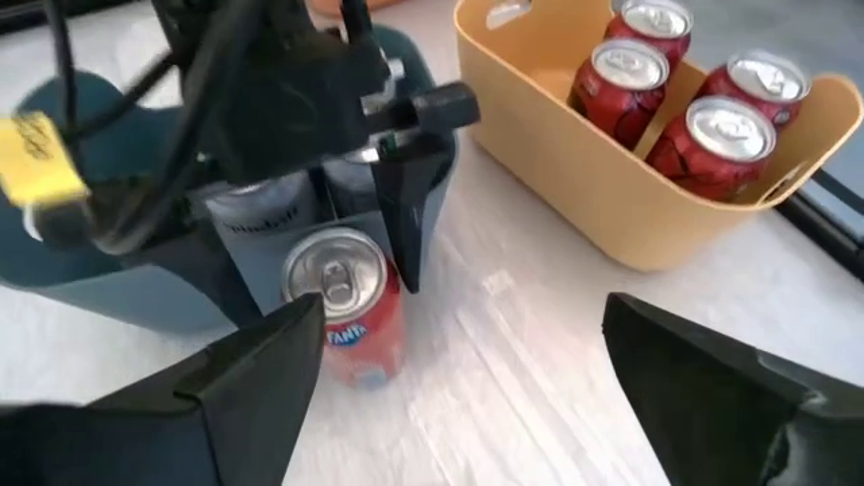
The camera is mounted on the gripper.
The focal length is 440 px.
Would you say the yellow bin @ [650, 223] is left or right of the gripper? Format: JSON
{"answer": "right"}
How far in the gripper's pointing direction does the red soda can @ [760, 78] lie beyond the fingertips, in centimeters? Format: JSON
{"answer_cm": 23.1}
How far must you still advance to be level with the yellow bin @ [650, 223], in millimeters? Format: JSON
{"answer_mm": 193}
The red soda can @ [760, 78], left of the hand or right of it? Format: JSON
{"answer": "right"}
